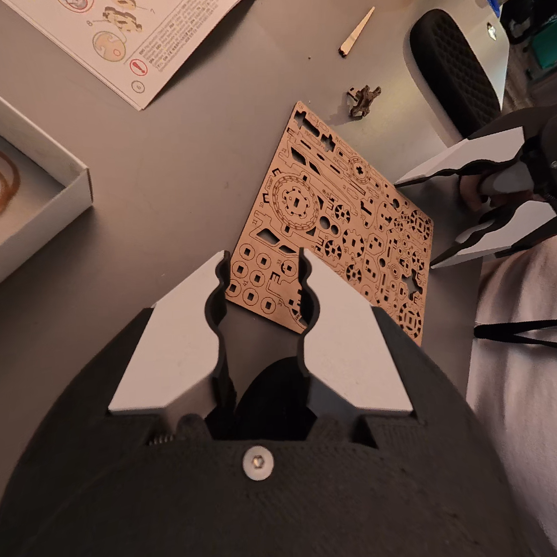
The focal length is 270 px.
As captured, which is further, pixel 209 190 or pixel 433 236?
pixel 433 236

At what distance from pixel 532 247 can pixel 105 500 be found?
42.4 centimetres

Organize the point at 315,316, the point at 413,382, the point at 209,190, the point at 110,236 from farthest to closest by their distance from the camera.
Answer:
the point at 209,190
the point at 110,236
the point at 315,316
the point at 413,382

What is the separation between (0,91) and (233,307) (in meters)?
0.144

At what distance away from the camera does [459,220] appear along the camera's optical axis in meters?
0.317

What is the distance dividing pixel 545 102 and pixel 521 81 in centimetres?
35.5

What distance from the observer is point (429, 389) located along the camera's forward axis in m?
0.069

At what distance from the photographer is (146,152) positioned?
0.461 feet

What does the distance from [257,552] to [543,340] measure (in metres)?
0.312

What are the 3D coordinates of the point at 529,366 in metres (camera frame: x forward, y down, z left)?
(0.256, 0.079, -0.226)

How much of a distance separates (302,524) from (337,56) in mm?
321

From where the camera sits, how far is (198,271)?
0.366 feet

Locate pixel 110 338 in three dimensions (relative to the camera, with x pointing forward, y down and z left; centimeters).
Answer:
(11.8, 2.7, 7.7)

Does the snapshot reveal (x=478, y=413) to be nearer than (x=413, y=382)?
No

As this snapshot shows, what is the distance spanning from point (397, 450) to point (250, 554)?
0.110 feet

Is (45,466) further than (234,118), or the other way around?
(234,118)

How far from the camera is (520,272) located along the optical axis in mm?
308

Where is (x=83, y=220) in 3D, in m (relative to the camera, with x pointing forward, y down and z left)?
(0.120, -0.027, 0.091)

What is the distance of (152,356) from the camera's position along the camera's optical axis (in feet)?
0.244

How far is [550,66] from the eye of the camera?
3.292 meters

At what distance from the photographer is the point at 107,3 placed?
0.135 m

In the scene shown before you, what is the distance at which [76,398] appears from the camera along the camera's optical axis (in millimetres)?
63

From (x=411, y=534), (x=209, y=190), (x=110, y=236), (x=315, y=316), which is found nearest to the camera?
(x=411, y=534)
